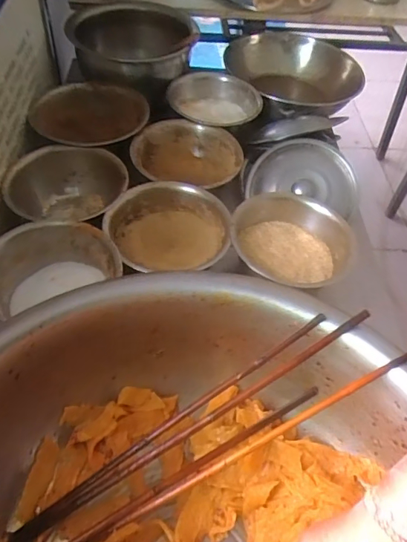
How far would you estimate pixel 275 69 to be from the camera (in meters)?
1.141

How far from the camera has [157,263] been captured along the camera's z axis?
69.5 centimetres

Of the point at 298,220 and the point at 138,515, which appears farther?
the point at 298,220

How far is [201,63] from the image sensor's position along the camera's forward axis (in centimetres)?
118.1

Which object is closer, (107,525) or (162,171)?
(107,525)

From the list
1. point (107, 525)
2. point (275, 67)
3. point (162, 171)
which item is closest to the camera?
point (107, 525)

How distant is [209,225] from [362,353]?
33.0cm

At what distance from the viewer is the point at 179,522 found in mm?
495

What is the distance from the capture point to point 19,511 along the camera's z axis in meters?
0.494

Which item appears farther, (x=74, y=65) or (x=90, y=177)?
(x=74, y=65)

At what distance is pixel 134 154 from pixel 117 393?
0.433m

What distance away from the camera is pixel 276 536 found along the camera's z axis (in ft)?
1.588

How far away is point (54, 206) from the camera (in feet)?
2.609

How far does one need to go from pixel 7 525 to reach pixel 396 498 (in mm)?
386

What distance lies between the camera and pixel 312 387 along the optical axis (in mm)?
548

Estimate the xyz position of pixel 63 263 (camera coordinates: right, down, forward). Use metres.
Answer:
(-0.206, -0.012, 0.680)

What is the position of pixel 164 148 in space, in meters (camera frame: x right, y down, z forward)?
(-0.072, -0.227, 0.858)

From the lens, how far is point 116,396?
56.7cm

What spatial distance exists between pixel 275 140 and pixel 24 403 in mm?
598

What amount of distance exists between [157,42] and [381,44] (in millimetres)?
778

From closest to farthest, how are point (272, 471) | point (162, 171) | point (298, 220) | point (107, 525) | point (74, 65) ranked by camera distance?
point (107, 525), point (272, 471), point (298, 220), point (162, 171), point (74, 65)

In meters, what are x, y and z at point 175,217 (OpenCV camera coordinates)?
(-0.044, -0.083, 0.728)

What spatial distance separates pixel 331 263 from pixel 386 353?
0.889ft
